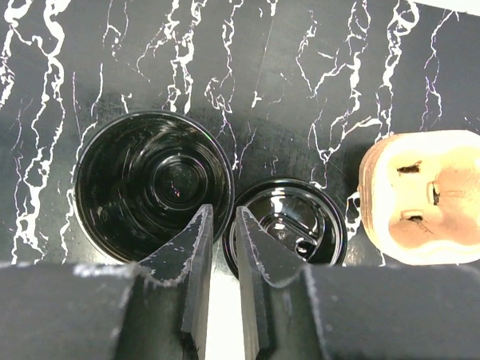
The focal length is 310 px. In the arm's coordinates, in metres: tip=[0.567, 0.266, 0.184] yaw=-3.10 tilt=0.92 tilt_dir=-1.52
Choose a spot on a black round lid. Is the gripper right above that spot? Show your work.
Black round lid: pixel (296, 212)
Where the gripper would land: (229, 199)
Error right in the image ≈ 0.052 m
Error up in the image ≈ -0.007 m
Image right, in the arm's axes = (cos(yaw), sin(yaw)) = (cos(-3.10), sin(-3.10)) = (-0.999, -0.042)
Image up, in the arm's axes = (-sin(yaw), cos(yaw)) = (0.042, -0.999)
Move = error right * image right + error up * image up = 0.052 * (-0.999, -0.042) + (-0.007) * (0.042, -0.999) = (-0.052, 0.005) m
Goal = tip + move = (0.567, 0.266) + (-0.052, 0.005) = (0.515, 0.271) m
Distance to move = sqrt((-0.052)^2 + 0.005^2) = 0.052 m
Lined up (within 0.02 m)? 0.052 >= 0.02, so no
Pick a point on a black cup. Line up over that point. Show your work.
Black cup: pixel (154, 166)
Where the gripper would land: (229, 199)
Error right in the image ≈ -0.058 m
Error up in the image ≈ 0.029 m
Image right, in the arm's axes = (cos(yaw), sin(yaw)) = (cos(-3.10), sin(-3.10)) = (-0.999, -0.042)
Image up, in the arm's axes = (-sin(yaw), cos(yaw)) = (0.042, -0.999)
Move = error right * image right + error up * image up = -0.058 * (-0.999, -0.042) + 0.029 * (0.042, -0.999) = (0.059, -0.027) m
Goal = tip + move = (0.567, 0.266) + (0.059, -0.027) = (0.626, 0.239) m
Distance to move = sqrt(0.059^2 + (-0.027)^2) = 0.065 m
Lined up to begin with (within 0.02 m)? 0.065 >= 0.02, so no
